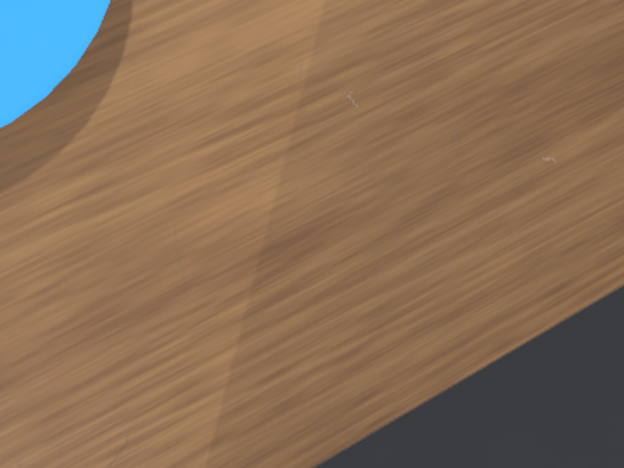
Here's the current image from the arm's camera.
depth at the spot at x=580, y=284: 46.5 cm.
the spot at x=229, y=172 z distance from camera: 39.8 cm.
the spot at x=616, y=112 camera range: 46.1 cm.
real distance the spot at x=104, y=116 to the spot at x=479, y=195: 17.4 cm.
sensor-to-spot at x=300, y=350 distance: 41.9 cm.
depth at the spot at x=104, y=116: 37.8 cm.
